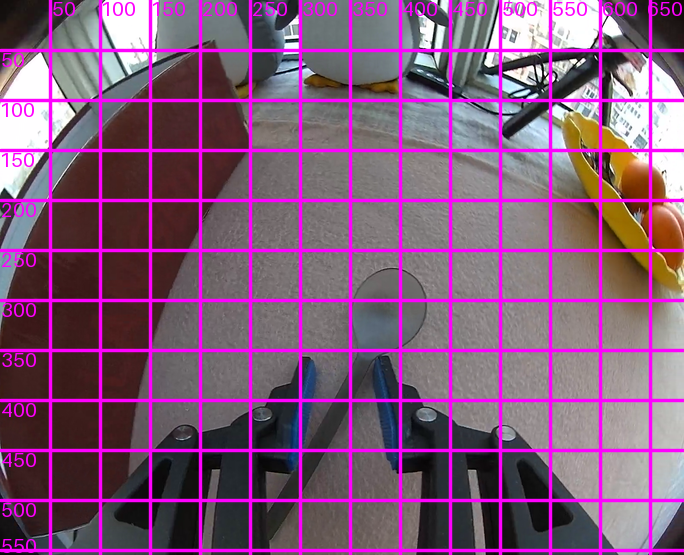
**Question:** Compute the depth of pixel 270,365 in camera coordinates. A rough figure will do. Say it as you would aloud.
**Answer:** thirteen centimetres

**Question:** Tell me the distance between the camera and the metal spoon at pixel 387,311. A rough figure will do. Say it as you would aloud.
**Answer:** thirteen centimetres

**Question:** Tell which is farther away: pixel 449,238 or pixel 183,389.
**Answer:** pixel 449,238

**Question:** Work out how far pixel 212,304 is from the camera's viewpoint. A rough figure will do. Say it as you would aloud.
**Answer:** fourteen centimetres

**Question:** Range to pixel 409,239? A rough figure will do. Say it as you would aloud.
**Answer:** fifteen centimetres

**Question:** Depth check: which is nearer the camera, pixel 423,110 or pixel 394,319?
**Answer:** pixel 394,319

